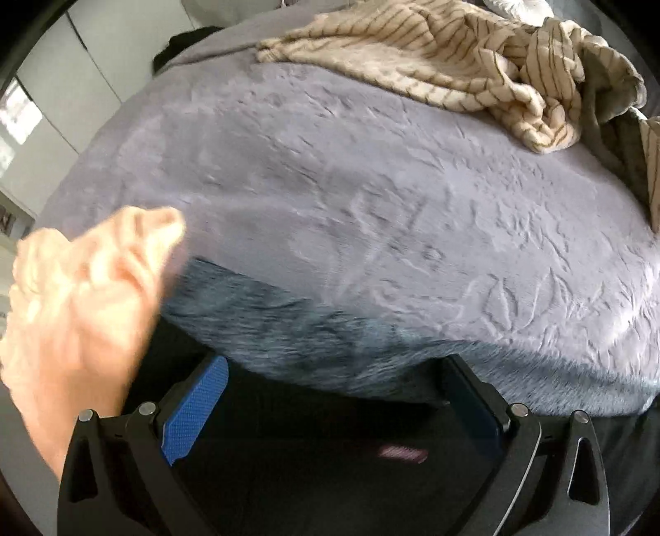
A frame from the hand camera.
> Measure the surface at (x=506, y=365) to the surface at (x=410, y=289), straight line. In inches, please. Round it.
Between the surface at (x=506, y=365) and the surface at (x=410, y=289), the distance is 3 in.
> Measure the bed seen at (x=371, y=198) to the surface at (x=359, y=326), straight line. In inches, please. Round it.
Between the bed seen at (x=371, y=198) and the surface at (x=359, y=326), the distance is 3 in.
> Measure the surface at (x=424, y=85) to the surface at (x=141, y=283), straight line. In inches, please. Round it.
Between the surface at (x=424, y=85) and the surface at (x=141, y=283), the distance is 13 in.
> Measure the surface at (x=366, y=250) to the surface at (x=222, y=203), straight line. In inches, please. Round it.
Between the surface at (x=366, y=250) and the surface at (x=222, y=203), the distance is 4 in.
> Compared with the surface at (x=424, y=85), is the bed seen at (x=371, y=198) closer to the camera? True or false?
True.
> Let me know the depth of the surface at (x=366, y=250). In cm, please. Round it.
In camera coordinates, the surface at (x=366, y=250) has a depth of 14 cm.
